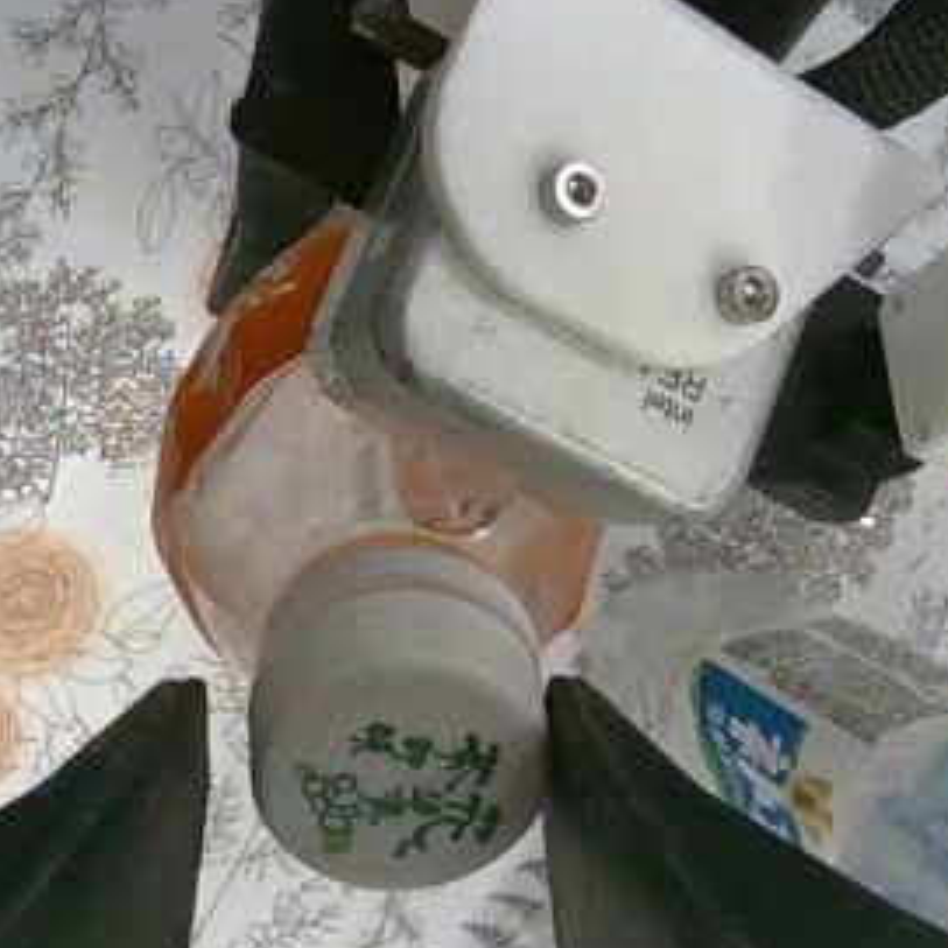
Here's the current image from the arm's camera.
[request] Planning a pinch grasp: is the white cap near (397, 676) narrower than the 5 centimetres finger gap? Write 1 for yes and 0 for no.
[reply] 1
[request] Find the depth of the bottle near (372, 571). Answer in cm. Tell me briefly.
[reply] The depth of the bottle near (372, 571) is 14 centimetres.
